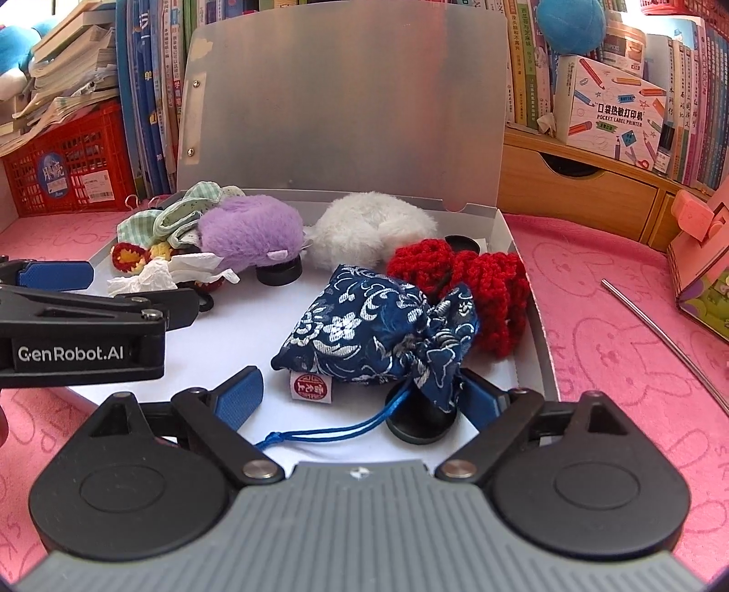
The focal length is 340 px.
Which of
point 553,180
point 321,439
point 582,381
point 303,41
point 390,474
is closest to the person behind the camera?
point 390,474

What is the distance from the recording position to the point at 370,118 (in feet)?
0.873

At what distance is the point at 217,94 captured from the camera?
0.275m

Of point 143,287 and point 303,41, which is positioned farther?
point 303,41

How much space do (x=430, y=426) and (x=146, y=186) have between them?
0.411 metres

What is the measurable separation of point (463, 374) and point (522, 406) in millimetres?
49

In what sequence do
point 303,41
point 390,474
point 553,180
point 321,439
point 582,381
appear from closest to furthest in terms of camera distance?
point 390,474 → point 321,439 → point 582,381 → point 303,41 → point 553,180

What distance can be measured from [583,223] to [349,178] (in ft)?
0.797

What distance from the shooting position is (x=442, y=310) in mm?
153

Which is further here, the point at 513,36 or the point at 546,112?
the point at 546,112

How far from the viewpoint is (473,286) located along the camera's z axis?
15.9 cm

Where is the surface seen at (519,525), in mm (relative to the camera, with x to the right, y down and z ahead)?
(24, 36, 39)

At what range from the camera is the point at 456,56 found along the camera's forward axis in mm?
229

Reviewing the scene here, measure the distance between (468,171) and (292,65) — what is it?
0.616ft

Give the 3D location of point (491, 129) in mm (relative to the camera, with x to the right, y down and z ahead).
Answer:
(108, -134, 245)

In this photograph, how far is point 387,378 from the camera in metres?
0.144

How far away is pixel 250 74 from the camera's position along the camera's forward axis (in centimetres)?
26.5

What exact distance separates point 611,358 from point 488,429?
17.4cm

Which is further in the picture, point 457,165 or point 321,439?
point 457,165

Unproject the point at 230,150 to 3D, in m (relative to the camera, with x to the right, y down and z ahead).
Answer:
(-0.128, -0.137, 0.294)

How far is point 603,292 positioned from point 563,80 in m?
0.217

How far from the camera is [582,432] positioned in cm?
6.3

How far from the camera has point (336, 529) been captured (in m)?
0.042
